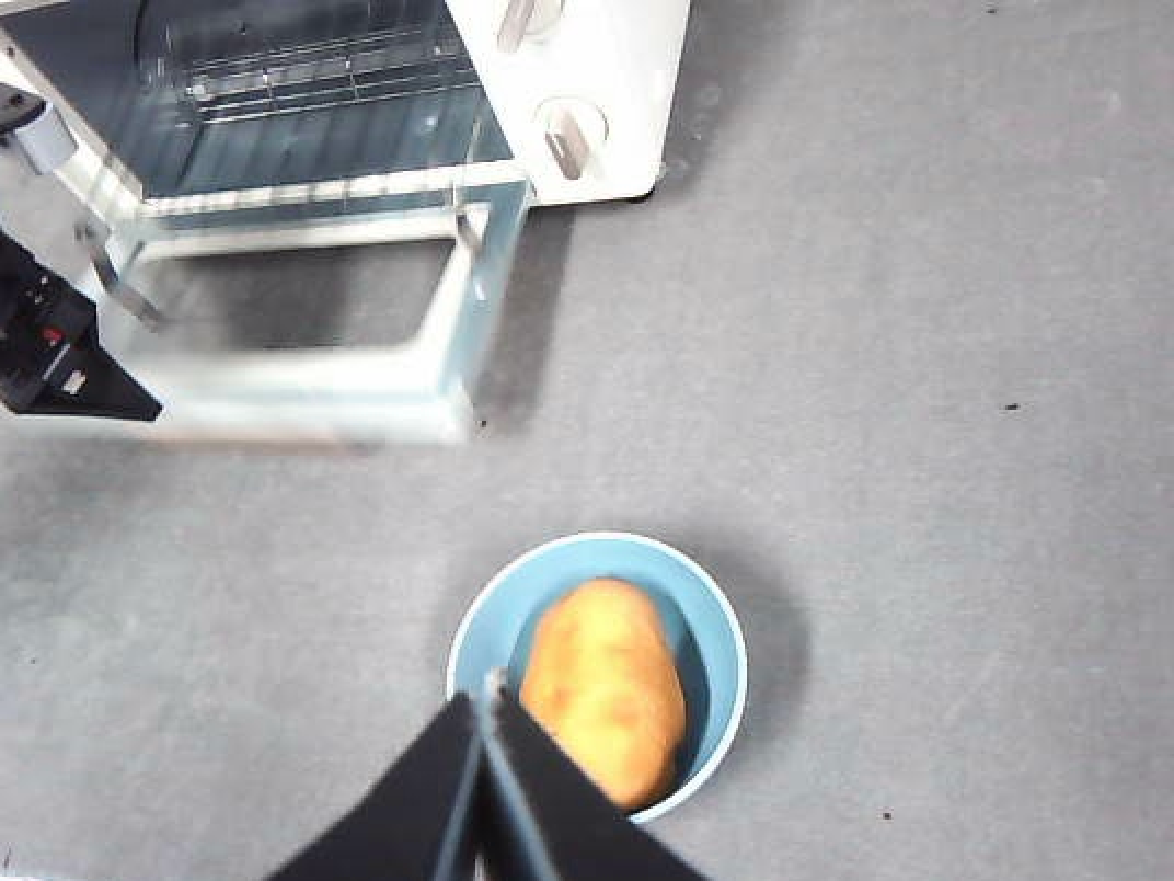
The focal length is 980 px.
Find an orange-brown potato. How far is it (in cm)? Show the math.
Pixel: (601, 689)
Opposite edges: (547, 610), (675, 749)
Size in pixels = sqrt((675 - 547)^2 + (749 - 610)^2) = 189 px
Physical size: about 7.4 cm
Depth = focal length * physical size / size in pixels = 980 * 7.4 / 189 = 38.4 cm
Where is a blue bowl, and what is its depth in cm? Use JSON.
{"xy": [699, 619], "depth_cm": 40.6}
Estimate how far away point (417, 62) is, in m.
0.600
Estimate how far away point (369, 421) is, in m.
0.526
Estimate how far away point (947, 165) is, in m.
0.494
